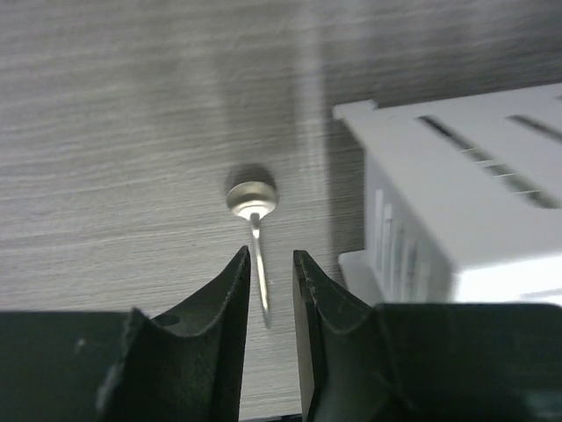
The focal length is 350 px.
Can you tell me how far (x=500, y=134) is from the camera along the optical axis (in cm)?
13.8

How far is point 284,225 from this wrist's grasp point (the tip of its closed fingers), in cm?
6.9

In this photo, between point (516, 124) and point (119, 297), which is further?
point (119, 297)

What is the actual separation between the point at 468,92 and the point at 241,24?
0.122 meters

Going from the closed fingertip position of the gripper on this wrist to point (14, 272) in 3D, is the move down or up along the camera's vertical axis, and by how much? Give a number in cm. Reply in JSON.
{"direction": "down", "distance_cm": 2.0}

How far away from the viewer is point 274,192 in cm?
19.8

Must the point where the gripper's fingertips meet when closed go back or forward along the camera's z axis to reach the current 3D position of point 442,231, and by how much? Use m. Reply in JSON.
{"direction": "back", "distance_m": 0.052}

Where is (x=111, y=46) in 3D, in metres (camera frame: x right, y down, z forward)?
(-0.079, -0.077, 0.158)

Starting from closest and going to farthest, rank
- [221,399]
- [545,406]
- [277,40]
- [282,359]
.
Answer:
[545,406]
[221,399]
[277,40]
[282,359]

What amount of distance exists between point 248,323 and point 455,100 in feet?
0.656

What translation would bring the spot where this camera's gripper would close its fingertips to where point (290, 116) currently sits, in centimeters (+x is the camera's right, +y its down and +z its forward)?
(0.8, -6.9, 3.2)

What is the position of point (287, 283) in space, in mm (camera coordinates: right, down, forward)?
(4, 50, 242)

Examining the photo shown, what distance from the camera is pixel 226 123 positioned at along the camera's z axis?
0.593ft

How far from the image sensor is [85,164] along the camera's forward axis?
0.187 metres

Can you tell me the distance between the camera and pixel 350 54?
16.8 centimetres

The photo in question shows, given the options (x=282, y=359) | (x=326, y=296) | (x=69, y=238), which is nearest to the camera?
(x=326, y=296)

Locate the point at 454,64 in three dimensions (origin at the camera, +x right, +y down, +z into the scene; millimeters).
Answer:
(88, -75, 173)

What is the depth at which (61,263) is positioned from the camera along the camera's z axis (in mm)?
220

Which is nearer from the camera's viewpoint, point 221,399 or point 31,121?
point 221,399

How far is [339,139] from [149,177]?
0.108 m

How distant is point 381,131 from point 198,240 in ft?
0.423

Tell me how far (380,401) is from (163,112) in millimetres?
169

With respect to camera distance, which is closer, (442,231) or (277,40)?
(442,231)

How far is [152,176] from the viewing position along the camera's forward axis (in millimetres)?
194

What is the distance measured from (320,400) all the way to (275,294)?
0.571 ft

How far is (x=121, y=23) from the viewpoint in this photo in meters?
0.154

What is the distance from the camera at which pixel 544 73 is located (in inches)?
7.02
